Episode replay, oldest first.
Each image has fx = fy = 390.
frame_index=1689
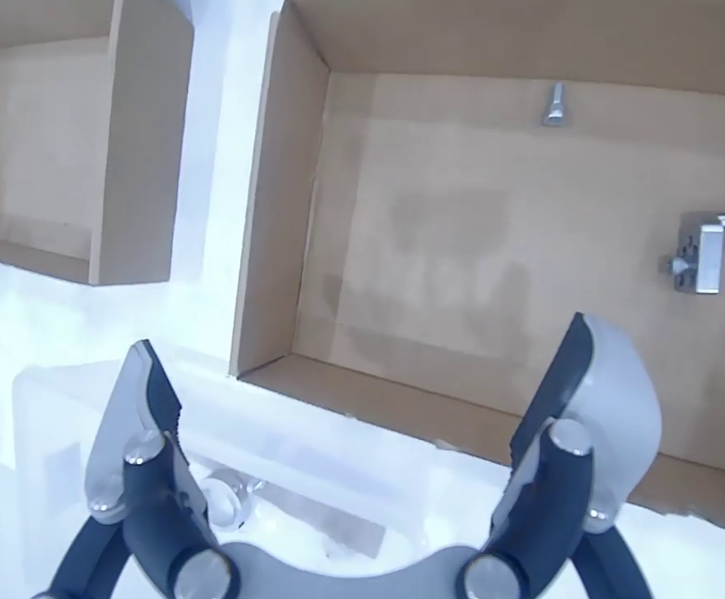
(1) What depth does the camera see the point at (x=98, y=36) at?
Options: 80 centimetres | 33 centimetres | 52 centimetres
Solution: 33 centimetres
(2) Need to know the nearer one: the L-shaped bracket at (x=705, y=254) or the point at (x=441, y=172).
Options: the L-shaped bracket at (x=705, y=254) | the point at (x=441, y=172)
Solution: the L-shaped bracket at (x=705, y=254)
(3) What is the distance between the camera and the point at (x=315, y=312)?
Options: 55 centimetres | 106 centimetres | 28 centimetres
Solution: 28 centimetres
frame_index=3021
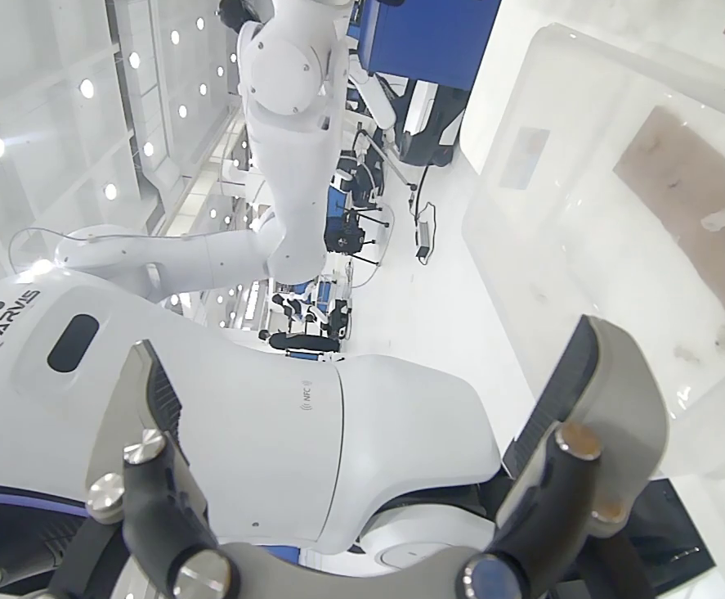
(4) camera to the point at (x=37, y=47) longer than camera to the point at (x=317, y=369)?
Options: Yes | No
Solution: Yes
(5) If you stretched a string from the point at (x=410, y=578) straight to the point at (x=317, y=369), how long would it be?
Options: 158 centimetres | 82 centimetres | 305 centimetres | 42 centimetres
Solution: 42 centimetres
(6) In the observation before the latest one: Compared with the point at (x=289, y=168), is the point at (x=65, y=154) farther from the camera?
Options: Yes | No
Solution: Yes
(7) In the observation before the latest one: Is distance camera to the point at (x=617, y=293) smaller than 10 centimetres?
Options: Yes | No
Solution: No
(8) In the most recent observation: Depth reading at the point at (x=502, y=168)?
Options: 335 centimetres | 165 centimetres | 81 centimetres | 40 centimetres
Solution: 40 centimetres
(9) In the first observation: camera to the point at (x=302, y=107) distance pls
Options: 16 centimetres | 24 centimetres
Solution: 24 centimetres
